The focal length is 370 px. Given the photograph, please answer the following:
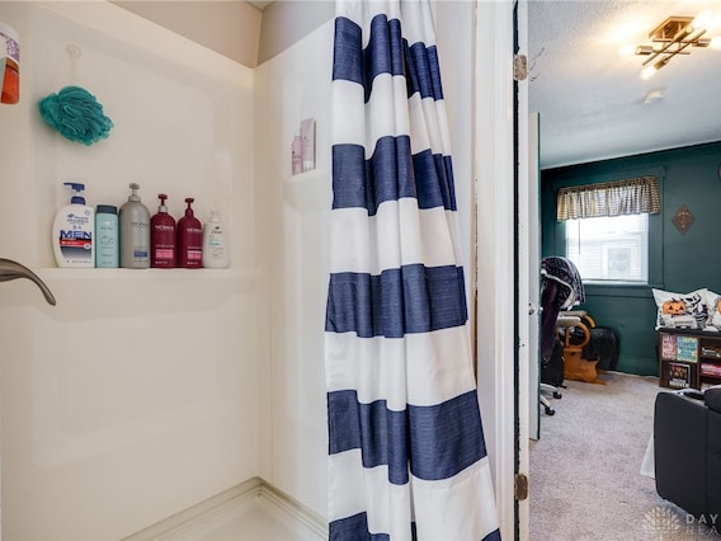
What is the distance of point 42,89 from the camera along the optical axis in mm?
1145

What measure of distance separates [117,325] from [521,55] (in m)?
1.61

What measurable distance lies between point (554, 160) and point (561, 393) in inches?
107

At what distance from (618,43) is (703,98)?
4.17 ft

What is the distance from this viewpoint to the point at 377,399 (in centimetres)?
104

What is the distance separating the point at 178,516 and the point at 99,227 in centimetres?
106

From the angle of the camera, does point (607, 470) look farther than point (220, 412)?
Yes

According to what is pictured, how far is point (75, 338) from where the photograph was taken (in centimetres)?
119

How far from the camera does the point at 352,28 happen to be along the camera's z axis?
3.51 feet

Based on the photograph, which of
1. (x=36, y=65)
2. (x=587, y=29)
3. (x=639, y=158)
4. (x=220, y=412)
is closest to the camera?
(x=36, y=65)

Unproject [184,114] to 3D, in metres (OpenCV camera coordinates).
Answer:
(-0.66, -0.59, 1.44)

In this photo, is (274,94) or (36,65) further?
(274,94)

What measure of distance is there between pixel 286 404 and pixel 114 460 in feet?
1.88

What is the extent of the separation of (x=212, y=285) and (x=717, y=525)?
2339 mm

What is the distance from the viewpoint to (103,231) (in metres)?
1.21

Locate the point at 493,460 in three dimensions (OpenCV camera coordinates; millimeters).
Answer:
(420, 598, 1151)

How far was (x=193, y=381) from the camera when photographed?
4.72 ft

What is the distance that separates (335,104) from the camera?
105 centimetres

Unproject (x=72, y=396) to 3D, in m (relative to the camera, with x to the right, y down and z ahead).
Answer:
(-0.89, 0.39, 1.19)

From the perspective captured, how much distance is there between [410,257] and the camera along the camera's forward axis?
95 cm

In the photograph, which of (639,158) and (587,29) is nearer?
(587,29)

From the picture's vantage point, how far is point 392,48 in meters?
1.02

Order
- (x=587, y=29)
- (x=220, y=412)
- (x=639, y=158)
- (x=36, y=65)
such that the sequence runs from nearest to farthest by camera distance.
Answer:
(x=36, y=65), (x=220, y=412), (x=587, y=29), (x=639, y=158)
